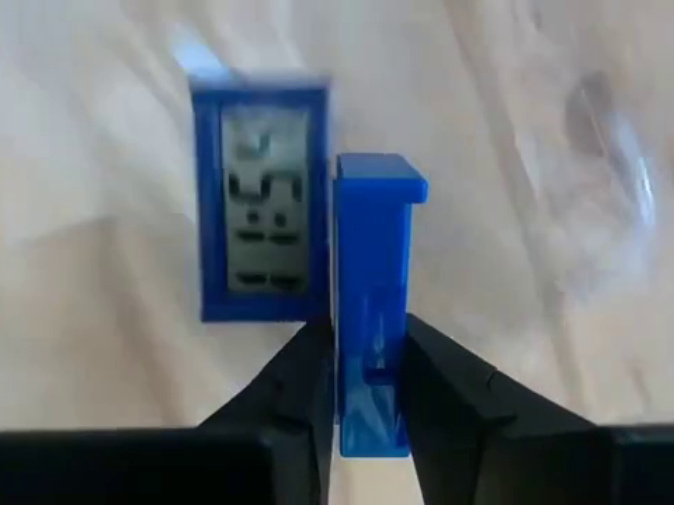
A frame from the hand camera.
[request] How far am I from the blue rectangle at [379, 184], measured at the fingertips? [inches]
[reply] 1.7 in in a straight line.
